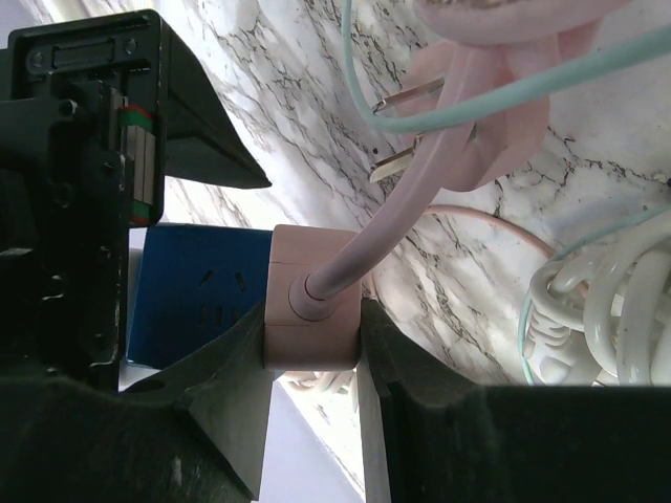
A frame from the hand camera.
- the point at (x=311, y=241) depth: 126 mm
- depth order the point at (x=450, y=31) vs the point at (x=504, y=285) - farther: The point at (x=504, y=285)
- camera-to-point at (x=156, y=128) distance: 111 mm
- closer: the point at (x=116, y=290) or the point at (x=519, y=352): The point at (x=116, y=290)
